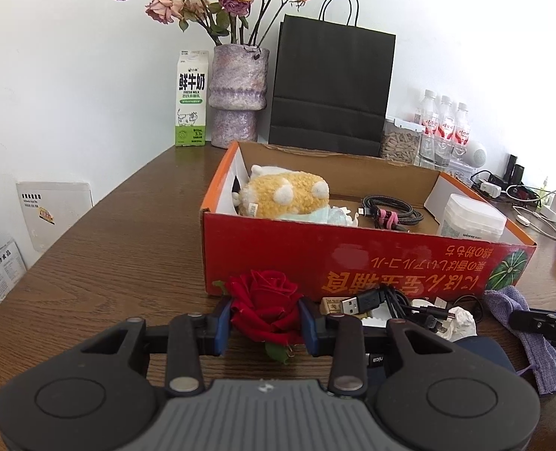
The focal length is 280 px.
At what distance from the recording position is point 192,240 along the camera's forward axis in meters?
0.27

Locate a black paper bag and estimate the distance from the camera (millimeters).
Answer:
(331, 92), 548 millimeters

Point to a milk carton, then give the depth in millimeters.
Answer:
[192,100], 564 millimeters

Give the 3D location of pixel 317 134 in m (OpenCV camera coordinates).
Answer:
(0.087, -0.199, 0.586)

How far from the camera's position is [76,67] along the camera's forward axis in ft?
1.87

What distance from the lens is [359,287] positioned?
200 millimetres

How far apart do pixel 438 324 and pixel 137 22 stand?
865mm

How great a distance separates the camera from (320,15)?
523 millimetres

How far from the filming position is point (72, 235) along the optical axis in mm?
249

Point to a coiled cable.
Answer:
(389, 212)

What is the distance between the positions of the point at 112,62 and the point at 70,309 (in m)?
0.73

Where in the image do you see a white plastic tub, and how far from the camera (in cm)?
[472, 217], 21.2 cm

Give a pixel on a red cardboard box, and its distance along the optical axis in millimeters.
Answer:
(363, 260), 187 millimeters

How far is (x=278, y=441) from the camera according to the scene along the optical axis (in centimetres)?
4.0

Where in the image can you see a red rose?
[266, 301]

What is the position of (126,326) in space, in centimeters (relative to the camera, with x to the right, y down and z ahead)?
(-5.3, 3.5, 8.3)

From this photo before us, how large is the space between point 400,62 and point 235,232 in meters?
0.69

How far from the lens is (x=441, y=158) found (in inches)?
22.52

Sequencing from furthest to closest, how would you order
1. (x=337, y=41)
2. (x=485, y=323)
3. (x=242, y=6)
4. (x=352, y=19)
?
(x=352, y=19) → (x=337, y=41) → (x=242, y=6) → (x=485, y=323)

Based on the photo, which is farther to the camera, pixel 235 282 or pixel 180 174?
pixel 180 174

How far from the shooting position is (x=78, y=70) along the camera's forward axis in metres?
0.58

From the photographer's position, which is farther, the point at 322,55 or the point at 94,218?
the point at 322,55

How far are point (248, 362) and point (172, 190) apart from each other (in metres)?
0.29
